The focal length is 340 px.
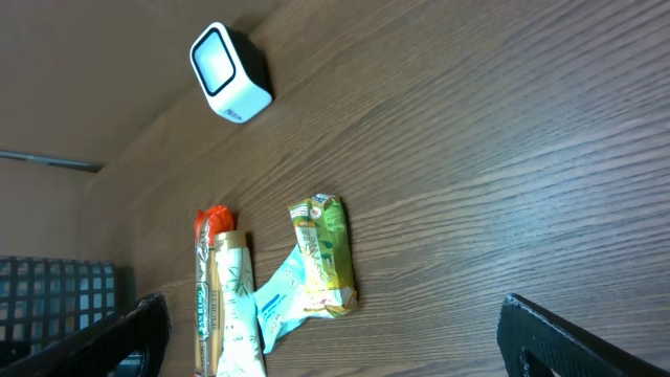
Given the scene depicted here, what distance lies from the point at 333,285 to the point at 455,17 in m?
0.313

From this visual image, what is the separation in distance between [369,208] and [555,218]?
0.599 feet

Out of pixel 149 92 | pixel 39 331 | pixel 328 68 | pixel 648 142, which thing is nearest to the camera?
pixel 648 142

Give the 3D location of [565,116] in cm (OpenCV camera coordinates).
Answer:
(19.9, -6.0, 28.6)

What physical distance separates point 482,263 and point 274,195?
0.293 metres

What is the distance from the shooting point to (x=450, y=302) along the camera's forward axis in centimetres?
32.4

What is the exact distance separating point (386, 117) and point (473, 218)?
0.150 m

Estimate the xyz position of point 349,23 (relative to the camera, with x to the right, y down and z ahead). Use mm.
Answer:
(23, -218, 450)

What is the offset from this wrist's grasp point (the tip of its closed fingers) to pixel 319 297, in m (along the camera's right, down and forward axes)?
(-0.012, 0.083, 0.266)

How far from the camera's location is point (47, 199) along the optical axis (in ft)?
3.228

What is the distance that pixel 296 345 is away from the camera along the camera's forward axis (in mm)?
432

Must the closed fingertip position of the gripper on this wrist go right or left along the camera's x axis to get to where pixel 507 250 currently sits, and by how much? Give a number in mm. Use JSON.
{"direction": "right", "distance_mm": 156}

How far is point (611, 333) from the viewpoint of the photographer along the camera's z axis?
0.251 meters

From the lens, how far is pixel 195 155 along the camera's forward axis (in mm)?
644

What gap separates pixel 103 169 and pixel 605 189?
1.087 meters

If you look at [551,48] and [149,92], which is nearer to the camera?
[551,48]

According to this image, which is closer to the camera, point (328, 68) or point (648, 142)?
point (648, 142)

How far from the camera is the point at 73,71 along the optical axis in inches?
24.27

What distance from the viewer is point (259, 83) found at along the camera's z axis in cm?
50.1

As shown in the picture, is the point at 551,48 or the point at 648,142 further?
the point at 551,48

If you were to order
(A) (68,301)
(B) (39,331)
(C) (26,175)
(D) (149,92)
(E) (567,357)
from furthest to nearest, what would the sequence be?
1. (C) (26,175)
2. (D) (149,92)
3. (A) (68,301)
4. (B) (39,331)
5. (E) (567,357)

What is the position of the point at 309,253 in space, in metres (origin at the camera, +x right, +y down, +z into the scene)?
(-0.024, 0.072, 0.367)

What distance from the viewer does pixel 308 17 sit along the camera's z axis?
0.501 metres

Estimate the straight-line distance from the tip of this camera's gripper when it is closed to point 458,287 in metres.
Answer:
0.264

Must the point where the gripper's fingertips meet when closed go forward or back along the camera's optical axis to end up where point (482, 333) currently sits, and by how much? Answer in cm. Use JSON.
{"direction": "forward", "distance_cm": 21.0}

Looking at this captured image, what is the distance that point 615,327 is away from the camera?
25.0cm

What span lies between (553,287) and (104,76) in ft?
2.536
